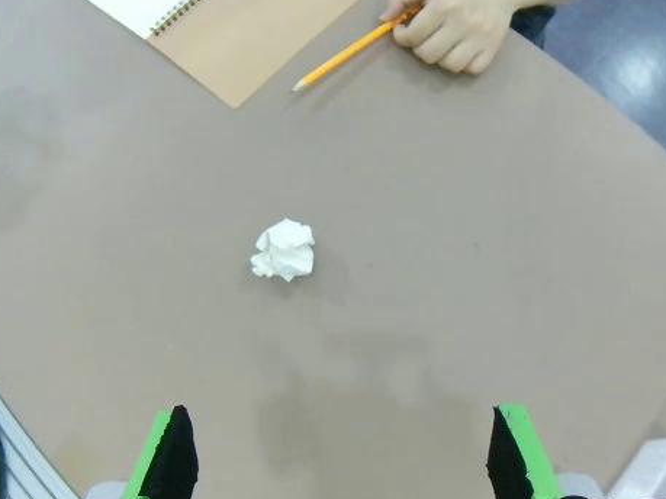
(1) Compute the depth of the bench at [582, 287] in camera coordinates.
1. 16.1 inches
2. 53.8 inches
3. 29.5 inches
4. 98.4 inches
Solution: 1. 16.1 inches
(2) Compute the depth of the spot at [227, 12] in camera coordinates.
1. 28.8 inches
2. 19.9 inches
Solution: 2. 19.9 inches
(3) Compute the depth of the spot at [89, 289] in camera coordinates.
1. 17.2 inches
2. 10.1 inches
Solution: 1. 17.2 inches
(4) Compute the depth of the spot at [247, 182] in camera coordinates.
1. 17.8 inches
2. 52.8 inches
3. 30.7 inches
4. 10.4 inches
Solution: 1. 17.8 inches
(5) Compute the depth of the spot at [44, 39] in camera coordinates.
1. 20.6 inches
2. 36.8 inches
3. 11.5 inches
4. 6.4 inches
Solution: 1. 20.6 inches
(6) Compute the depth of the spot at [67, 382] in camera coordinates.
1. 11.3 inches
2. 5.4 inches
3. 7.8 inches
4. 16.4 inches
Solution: 4. 16.4 inches
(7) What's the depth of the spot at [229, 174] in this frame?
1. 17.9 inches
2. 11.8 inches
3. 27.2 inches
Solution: 1. 17.9 inches
